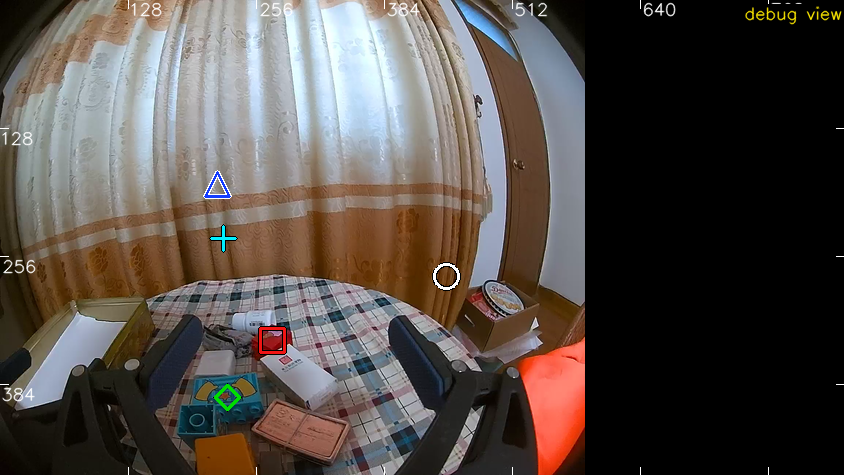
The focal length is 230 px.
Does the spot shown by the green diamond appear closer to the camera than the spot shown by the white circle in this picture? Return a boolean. true
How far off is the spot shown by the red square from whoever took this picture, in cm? 24.1 centimeters
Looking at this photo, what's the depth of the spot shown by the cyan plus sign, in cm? 50.1 centimeters
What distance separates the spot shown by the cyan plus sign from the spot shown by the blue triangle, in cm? 12.6 centimeters
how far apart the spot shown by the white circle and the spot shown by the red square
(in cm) 60.6 centimeters
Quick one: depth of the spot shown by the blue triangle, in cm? 47.1 centimeters
